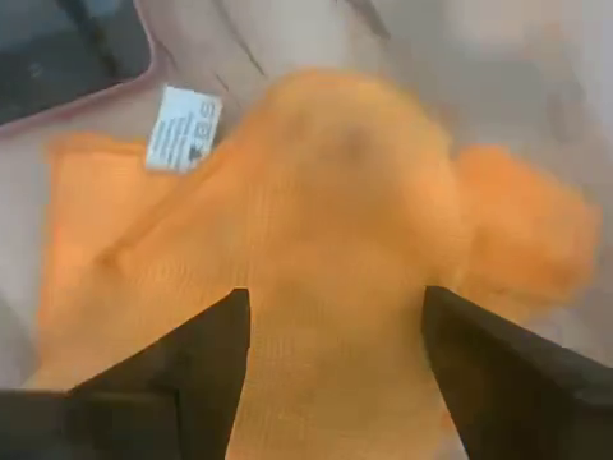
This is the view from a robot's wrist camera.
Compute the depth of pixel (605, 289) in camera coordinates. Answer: From the lens, pixel (605, 289) is about 17.2 cm away.
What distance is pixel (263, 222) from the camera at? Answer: The camera is separated from pixel (263, 222) by 13.1 cm.
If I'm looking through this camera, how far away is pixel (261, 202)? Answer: Along the camera's viewing axis, pixel (261, 202) is 13.1 cm out.
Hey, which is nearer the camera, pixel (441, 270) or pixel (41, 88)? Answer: Between pixel (441, 270) and pixel (41, 88), the one more in the foreground is pixel (441, 270).
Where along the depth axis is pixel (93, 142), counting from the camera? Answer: The scene depth at pixel (93, 142) is 14.7 cm.
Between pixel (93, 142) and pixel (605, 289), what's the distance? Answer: The distance of pixel (93, 142) from pixel (605, 289) is about 21.0 cm.
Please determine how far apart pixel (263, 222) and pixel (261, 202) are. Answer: Pixel (261, 202) lies at a distance from pixel (263, 222) of about 0.7 cm.
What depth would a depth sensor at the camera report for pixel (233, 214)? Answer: The estimated depth of pixel (233, 214) from the camera is 13.3 cm.
